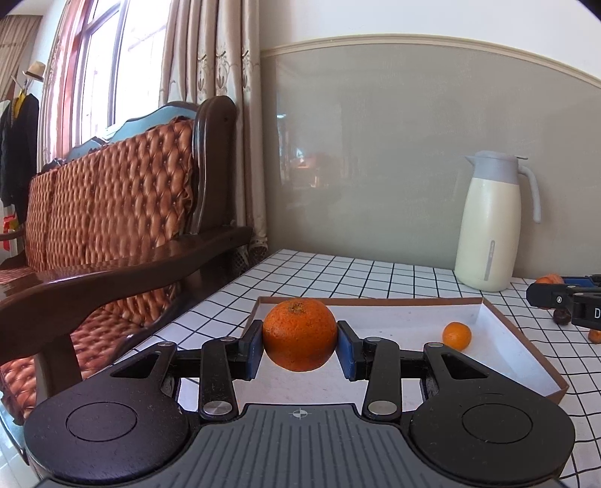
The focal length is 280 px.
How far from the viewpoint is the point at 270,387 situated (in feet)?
0.874

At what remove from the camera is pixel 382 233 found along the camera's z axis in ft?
2.149

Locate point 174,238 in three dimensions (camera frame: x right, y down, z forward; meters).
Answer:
(-0.271, -0.044, 0.566)

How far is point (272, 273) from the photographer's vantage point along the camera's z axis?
0.565 metres

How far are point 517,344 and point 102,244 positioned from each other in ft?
3.211

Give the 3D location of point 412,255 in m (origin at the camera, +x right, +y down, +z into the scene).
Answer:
(0.268, -0.010, 0.640)

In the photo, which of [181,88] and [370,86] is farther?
[181,88]

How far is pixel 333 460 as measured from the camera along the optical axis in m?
0.045

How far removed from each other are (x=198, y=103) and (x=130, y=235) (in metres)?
0.397

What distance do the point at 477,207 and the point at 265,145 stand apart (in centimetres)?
53.4

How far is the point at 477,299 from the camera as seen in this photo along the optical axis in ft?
1.140

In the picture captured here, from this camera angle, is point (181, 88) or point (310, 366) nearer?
point (310, 366)

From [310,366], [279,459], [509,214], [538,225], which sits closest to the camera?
[279,459]

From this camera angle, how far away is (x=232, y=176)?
2.234ft

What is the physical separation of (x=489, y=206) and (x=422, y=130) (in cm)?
24.1

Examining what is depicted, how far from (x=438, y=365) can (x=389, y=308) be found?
0.291 m

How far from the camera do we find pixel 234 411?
0.060 metres

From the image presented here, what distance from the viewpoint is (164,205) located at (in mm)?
596

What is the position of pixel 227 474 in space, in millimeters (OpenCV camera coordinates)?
(-13, 40, 39)

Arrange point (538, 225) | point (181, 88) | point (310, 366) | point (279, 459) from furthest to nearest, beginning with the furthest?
point (181, 88)
point (538, 225)
point (310, 366)
point (279, 459)

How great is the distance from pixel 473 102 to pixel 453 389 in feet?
2.208

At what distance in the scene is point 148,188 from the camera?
24.26 inches

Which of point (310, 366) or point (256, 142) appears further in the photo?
point (256, 142)
